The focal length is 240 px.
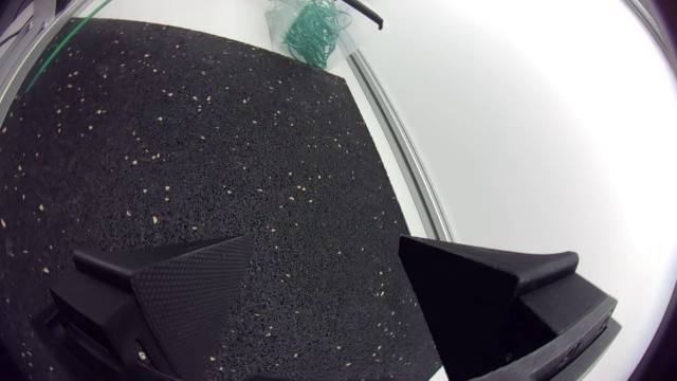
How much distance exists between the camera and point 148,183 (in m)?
0.171

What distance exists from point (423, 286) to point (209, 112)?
270 mm

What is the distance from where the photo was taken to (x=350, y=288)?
253 mm

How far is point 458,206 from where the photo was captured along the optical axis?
43.8 cm

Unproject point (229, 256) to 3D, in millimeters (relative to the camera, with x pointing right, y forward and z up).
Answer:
(-36, 79, -28)

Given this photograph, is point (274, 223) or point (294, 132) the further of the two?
point (294, 132)

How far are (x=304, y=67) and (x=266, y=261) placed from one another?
36.8 centimetres

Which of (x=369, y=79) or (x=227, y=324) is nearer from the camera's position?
(x=227, y=324)

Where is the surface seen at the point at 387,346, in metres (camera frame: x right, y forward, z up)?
(0.072, 0.237, -0.206)

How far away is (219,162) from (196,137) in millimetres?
39

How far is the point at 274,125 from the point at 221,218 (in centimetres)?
15.0

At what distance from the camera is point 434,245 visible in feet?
0.244

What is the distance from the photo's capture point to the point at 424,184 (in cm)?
45.6

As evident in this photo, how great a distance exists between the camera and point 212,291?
6.7 centimetres

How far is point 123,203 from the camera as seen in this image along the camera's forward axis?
0.148 meters

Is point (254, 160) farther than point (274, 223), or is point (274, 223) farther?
point (254, 160)

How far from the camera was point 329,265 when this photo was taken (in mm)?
252
